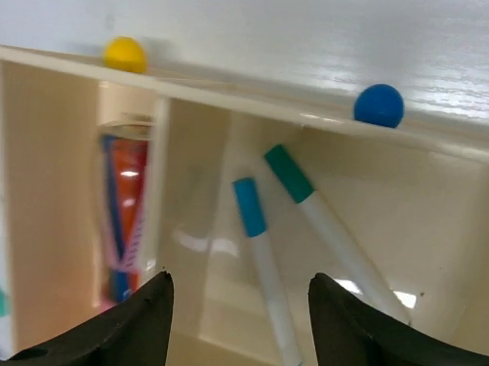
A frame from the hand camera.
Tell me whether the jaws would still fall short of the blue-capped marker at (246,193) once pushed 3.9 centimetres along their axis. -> Yes
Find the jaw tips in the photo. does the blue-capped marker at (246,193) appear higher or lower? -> Higher
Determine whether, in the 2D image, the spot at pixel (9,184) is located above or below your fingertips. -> Above
